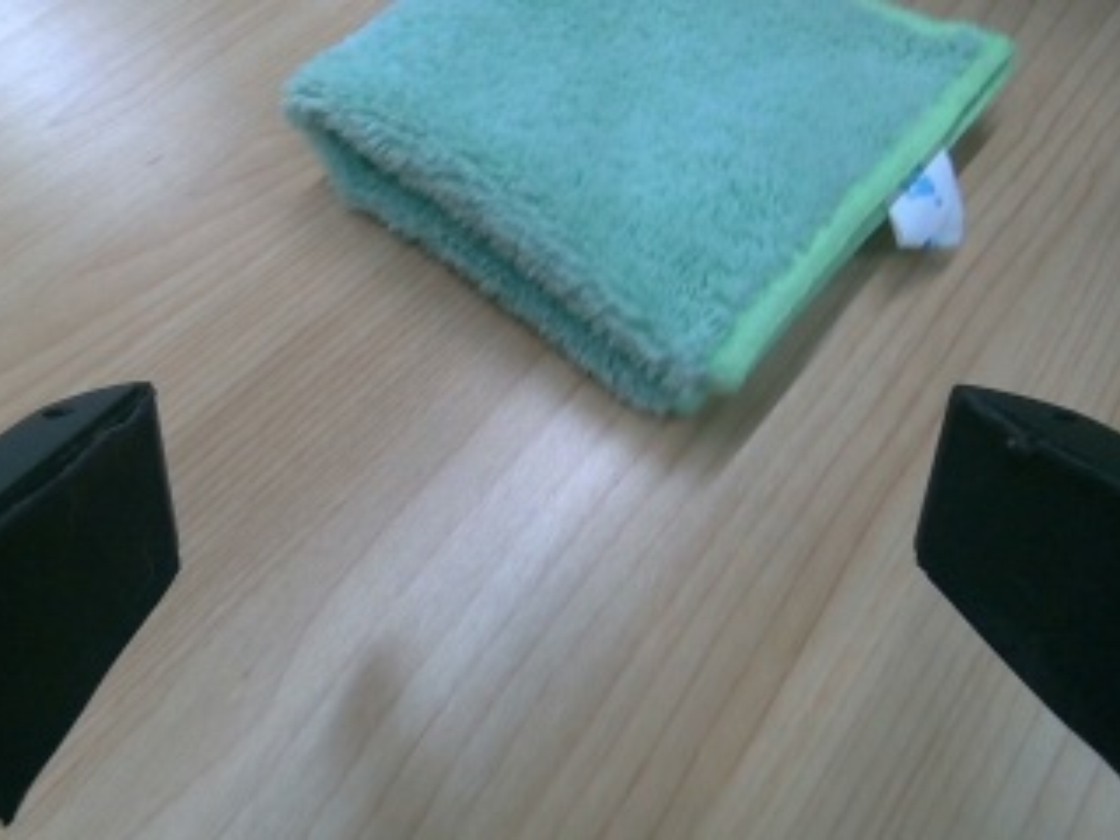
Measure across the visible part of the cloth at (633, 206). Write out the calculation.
Real span ≈ 13.8 cm
Opposite edges: (351, 206), (957, 206)
Apparent span = 957 − 351 = 606 px
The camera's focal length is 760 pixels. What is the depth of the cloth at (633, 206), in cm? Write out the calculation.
Distance from the camera = focal length × real span / apparent span = 760 × 13.8 / 606 = 17.3 cm
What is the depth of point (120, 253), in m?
0.19
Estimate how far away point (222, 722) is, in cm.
13.7
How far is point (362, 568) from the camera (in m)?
0.15
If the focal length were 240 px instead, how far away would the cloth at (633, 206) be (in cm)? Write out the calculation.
Distance from the camera = focal length × real span / apparent span = 240 × 13.8 / 606 = 5.5 cm
